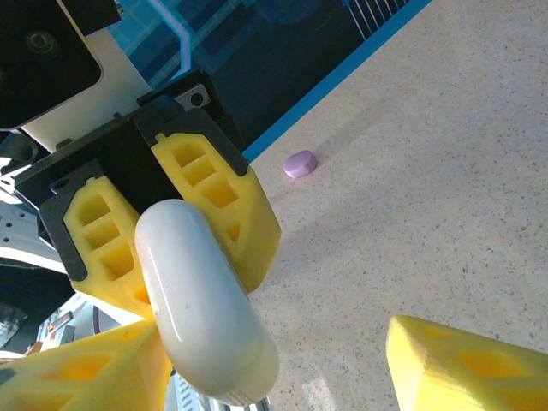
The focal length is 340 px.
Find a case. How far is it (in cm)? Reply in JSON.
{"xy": [201, 300], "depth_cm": 7.4}
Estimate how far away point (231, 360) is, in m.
0.07
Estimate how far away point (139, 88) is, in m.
0.15
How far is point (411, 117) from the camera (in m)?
0.53
